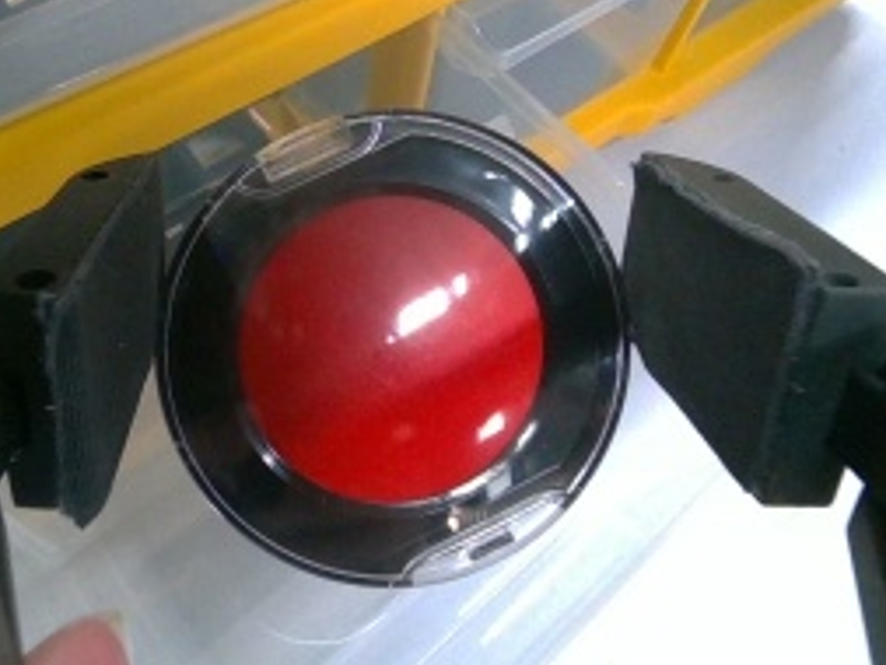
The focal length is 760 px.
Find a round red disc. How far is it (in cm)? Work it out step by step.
Pixel: (390, 334)
Edge pixels: (390, 194), (390, 502)
Apparent span = 502 - 194 = 308 px
True span ≈ 3.6 cm
Depth = focal length × true span / apparent span = 760 × 3.6 / 308 = 8.9 cm
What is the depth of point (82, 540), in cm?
19.3
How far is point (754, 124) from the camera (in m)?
0.286
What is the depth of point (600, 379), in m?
0.090
